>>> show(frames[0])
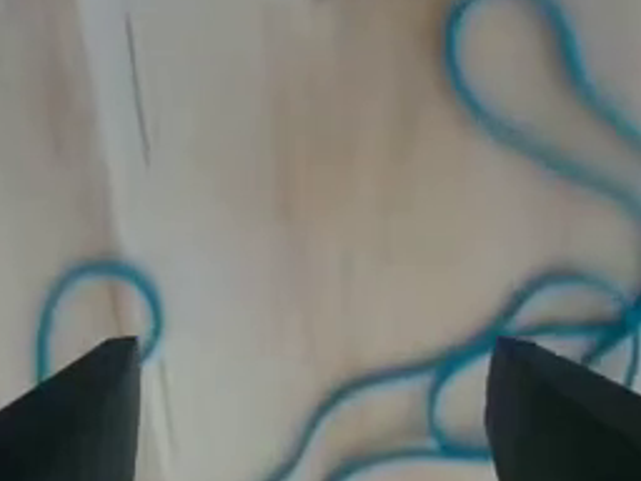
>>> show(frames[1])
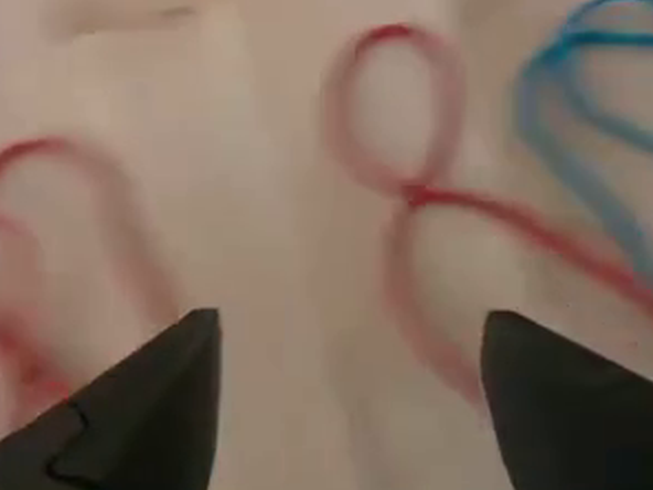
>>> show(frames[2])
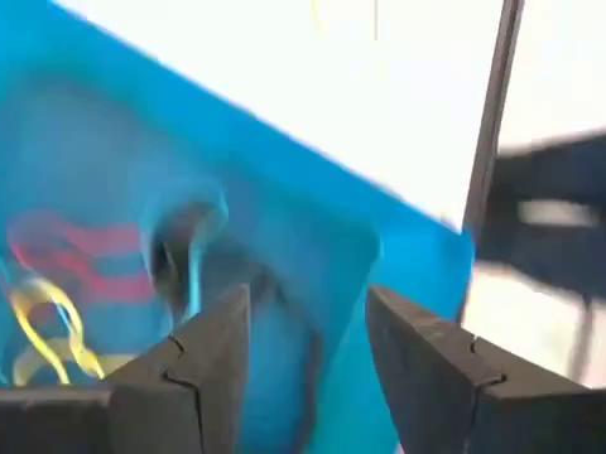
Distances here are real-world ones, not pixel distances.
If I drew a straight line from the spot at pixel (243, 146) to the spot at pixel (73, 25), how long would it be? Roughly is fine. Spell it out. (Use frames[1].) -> Forty-eight millimetres.
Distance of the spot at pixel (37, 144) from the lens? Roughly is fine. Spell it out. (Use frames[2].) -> One hundred eighty-five millimetres.
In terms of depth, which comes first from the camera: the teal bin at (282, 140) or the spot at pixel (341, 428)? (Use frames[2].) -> The teal bin at (282, 140).
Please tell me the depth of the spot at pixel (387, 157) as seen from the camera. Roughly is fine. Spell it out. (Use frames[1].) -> One hundred sixty-three millimetres.
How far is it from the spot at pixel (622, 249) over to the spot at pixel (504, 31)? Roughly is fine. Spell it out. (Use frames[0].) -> Fifty-eight millimetres.
